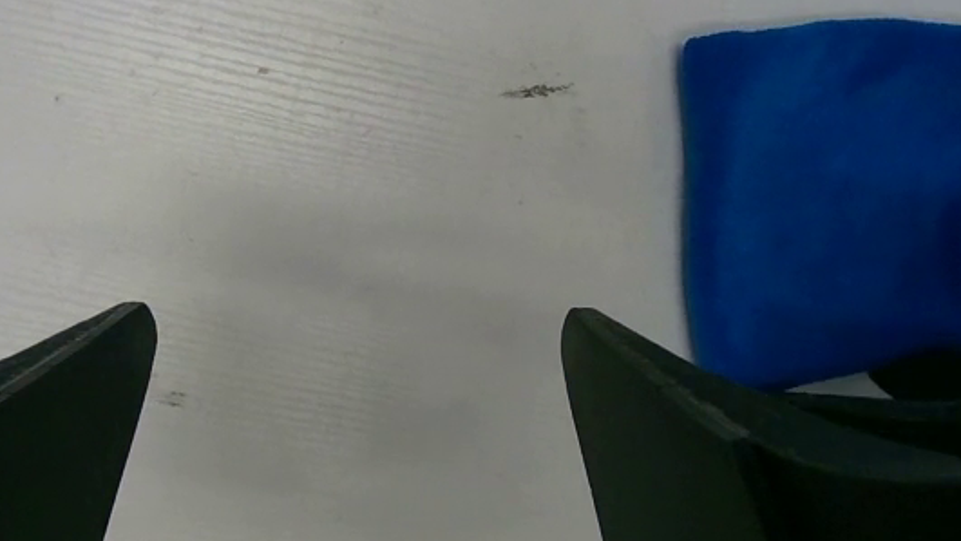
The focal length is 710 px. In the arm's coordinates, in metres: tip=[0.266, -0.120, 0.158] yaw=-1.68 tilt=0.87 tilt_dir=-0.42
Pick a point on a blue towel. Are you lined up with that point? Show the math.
Blue towel: pixel (827, 129)
Spot straight below the gripper: (261, 255)
Offset right in the image ~ 0.225 m
Offset up in the image ~ 0.051 m
Image right, in the arm's axes = (cos(yaw), sin(yaw)) = (cos(-1.68), sin(-1.68)) = (-0.109, -0.994)
Image up, in the arm's axes = (-sin(yaw), cos(yaw)) = (0.994, -0.109)
Move = offset right * image right + offset up * image up = 0.225 * (-0.109, -0.994) + 0.051 * (0.994, -0.109) = (0.026, -0.229) m
New position = tip + move = (0.266, -0.120) + (0.026, -0.229) = (0.292, -0.349) m
Length of the move = sqrt(0.026**2 + (-0.229)**2) = 0.230 m
Lined up (within 0.02 m)? 0.230 >= 0.02, so no
